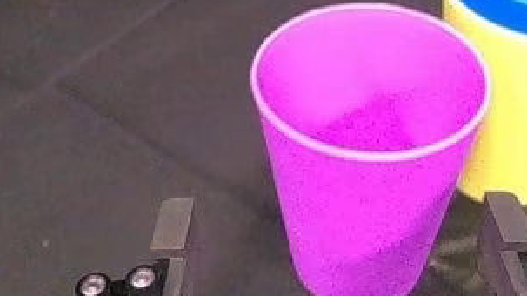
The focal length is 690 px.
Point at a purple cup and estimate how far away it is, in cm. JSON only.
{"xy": [371, 93], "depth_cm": 22.4}
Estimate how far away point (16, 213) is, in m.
0.248
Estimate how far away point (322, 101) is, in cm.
22.3
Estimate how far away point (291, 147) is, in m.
0.169
